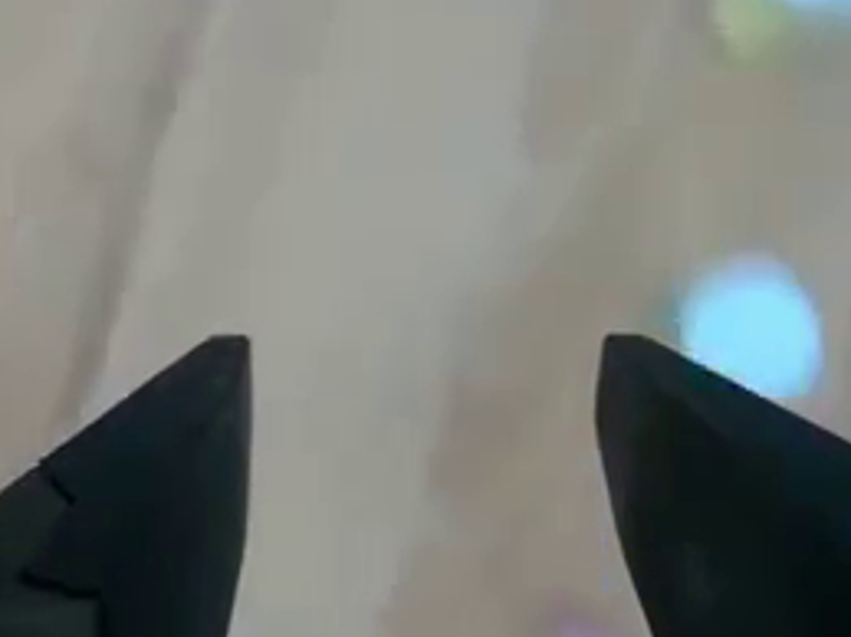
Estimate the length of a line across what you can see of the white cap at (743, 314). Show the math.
Actual size ≈ 2.7 cm
Endpoints: (692, 289), (818, 352)
Size in the image = √((818 - 692)² + (352 - 289)²) = 141 px
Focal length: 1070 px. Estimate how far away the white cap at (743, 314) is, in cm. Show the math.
Distance = focal length · actual size / size in the image = 1070 · 2.7 / 141 = 20.5 cm
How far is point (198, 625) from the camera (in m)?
0.084
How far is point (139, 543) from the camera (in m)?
0.067
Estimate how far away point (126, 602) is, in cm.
6.5
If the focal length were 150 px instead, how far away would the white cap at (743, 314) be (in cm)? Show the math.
Distance = focal length · actual size / size in the image = 150 · 2.7 / 141 = 2.9 cm
